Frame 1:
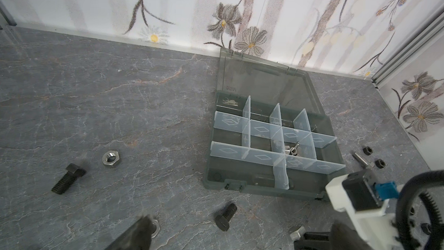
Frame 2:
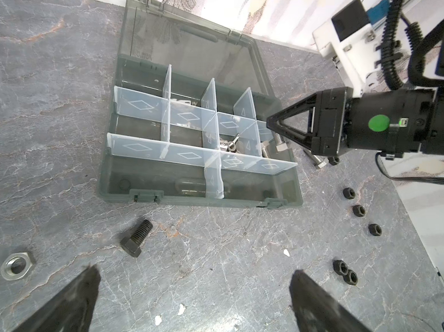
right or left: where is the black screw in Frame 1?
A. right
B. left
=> B
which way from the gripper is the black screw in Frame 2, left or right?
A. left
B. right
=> A
